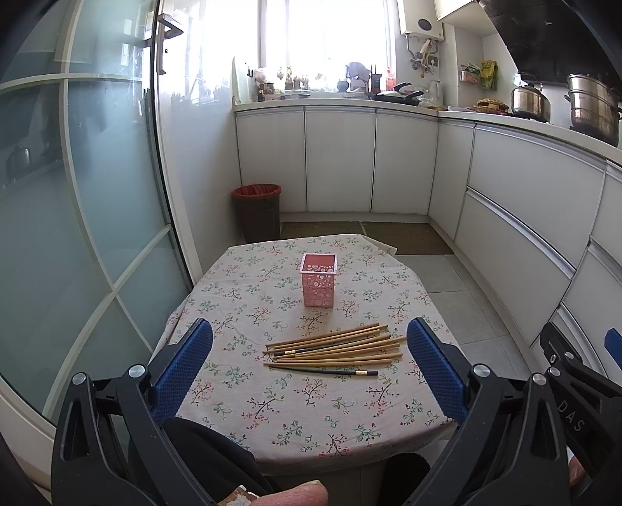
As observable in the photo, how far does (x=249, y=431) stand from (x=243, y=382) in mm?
96

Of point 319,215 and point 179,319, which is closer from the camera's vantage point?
point 179,319

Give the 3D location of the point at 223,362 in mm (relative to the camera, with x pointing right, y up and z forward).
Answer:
(-169, -207, 406)

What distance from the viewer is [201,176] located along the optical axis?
2.885ft

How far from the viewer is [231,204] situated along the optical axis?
4.072ft

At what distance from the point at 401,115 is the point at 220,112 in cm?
97.6

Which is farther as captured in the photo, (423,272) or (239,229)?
(239,229)

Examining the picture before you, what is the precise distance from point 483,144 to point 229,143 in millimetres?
1254

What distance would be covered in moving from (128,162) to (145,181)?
0.072 meters

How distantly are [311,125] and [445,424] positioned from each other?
1.374m

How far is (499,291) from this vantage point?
29.16 inches

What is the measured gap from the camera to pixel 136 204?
1.273 ft

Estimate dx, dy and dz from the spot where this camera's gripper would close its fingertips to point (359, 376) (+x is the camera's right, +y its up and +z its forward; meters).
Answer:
(0.085, -0.182, 0.251)

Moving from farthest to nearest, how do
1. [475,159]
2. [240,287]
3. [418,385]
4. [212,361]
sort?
[475,159] → [240,287] → [212,361] → [418,385]

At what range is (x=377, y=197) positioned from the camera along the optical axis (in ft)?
4.651

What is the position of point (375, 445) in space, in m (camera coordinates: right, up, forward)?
(0.097, -0.288, 0.268)

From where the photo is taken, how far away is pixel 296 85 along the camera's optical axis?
152.6cm

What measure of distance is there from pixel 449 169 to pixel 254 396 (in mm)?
1347

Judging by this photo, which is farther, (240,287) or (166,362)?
(240,287)

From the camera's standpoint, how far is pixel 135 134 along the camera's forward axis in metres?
0.348

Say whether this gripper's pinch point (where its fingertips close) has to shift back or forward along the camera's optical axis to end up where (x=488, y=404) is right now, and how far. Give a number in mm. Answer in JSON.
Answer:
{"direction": "back", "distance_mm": 83}

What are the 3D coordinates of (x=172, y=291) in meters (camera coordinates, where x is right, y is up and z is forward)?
(-0.353, -0.093, 0.534)

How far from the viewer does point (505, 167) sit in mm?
655

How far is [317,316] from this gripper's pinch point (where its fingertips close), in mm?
399

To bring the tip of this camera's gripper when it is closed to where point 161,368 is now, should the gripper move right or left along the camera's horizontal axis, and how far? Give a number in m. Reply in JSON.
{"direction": "left", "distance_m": 0.057}

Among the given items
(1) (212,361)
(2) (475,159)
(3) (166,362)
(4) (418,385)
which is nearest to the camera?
(3) (166,362)

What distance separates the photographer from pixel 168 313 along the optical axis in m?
0.501
